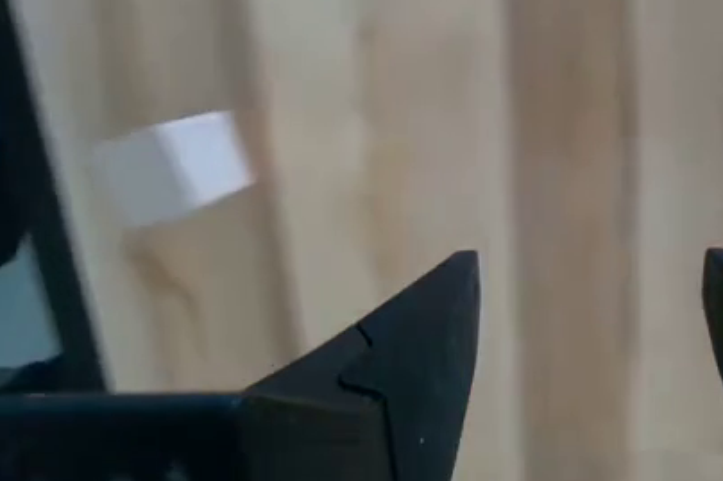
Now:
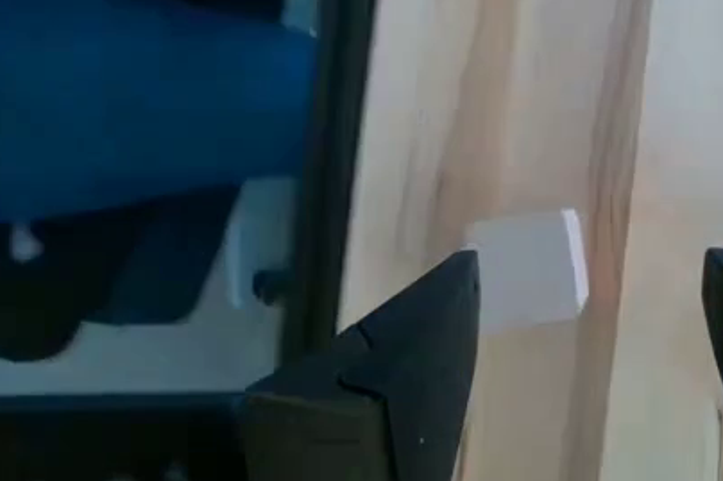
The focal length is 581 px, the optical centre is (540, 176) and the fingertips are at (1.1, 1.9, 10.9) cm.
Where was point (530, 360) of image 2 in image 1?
[219, 237]
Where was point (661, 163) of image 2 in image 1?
[281, 59]
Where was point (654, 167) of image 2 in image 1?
[276, 62]
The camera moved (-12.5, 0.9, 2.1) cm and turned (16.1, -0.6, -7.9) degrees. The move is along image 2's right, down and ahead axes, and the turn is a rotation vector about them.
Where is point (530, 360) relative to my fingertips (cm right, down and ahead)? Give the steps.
Match in image 1: (219, 237)
Lens distortion: small
Without the rotation = (219, 237) rotated by (-16.1, 0.6, 7.9) degrees = (190, 362)
Shift in x = 190 - 530 = -340 px
Pixels from centre = 190 - 540 = -350 px
Depth = (focal length * move right - pixels from centre * move ahead) / shift = (581 * (-12.5) - (-350) * 2.1) / (-340) = (-7262.5 - (-735)) / (-340) = -6527.5 / (-340) = 19.2 cm
Right of the camera = (x - centre x) * depth / focal length = (530 - 540) * 19.2 / 581 = -0.3 cm
Down from the camera = (y - centre y) * depth / focal length = (360 - 176) * 19.2 / 581 = 6.1 cm
Offset = (right, down, depth) - fingertips = (-0.3, 6.1, 19.2) - (1.1, 1.9, 10.9) = (-1.4, 4.2, 8.3) cm
Would the fingertips close on that exact spot? no
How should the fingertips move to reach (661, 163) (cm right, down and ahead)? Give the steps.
Match in image 1: (281, 59)
Lens distortion: small
Without the rotation = (281, 59) rotated by (-16.1, 0.6, 7.9) degrees = (301, 191)
Shift in x = 301 - 661 = -360 px
Pixels from centre = 301 - 540 = -239 px
Depth = (focal length * move right - pixels from centre * move ahead) / shift = (581 * (-12.5) - (-239) * 2.1) / (-360) = (-7262.5 - (-501.9)) / (-360) = -6760.6 / (-360) = 18.8 cm
Right of the camera = (x - centre x) * depth / focal length = (661 - 540) * 18.8 / 581 = 3.9 cm
Down from the camera = (y - centre y) * depth / focal length = (163 - 176) * 18.8 / 581 = -0.4 cm
Offset = (right, down, depth) - fingertips = (3.9, -0.4, 18.8) - (1.1, 1.9, 10.9) = (2.8, -2.3, 7.9) cm
Would the fingertips close on that exact spot? no
